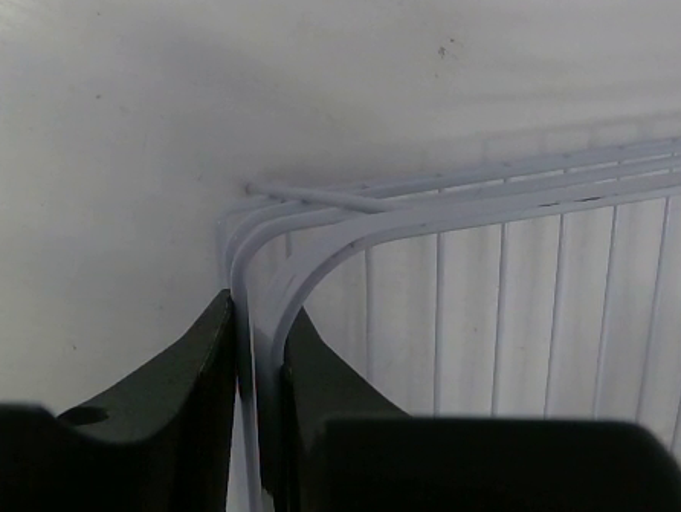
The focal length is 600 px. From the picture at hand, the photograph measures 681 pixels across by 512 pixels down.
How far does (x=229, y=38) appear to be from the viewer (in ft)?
0.60

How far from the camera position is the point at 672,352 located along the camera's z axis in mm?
337

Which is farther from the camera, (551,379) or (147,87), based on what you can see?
(551,379)

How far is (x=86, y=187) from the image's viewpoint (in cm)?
17.5

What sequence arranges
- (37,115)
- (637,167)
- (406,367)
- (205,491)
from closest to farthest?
1. (205,491)
2. (37,115)
3. (406,367)
4. (637,167)

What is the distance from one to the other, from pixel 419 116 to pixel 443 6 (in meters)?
0.04

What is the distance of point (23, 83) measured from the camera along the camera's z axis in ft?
0.52

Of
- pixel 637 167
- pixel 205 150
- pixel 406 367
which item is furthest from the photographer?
pixel 637 167

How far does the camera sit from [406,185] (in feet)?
0.74

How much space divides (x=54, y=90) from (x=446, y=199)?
0.14m

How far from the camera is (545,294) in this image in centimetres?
27.7

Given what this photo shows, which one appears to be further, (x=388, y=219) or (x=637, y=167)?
(x=637, y=167)

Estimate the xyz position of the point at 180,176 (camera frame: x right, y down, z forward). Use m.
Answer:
(-0.051, -0.026, 0.188)

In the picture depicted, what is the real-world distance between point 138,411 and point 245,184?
131 mm

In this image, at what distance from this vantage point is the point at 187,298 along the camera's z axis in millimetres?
201

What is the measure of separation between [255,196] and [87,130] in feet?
0.19

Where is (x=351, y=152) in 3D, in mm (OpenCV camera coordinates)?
(4, -37, 213)

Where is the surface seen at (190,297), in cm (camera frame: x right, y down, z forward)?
(-5.2, 1.4, 20.1)

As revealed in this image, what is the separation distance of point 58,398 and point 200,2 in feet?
0.44

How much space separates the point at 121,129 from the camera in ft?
0.57

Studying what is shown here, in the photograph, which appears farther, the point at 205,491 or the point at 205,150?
the point at 205,150

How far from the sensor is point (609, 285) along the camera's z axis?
0.959 feet

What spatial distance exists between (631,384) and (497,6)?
0.695 feet
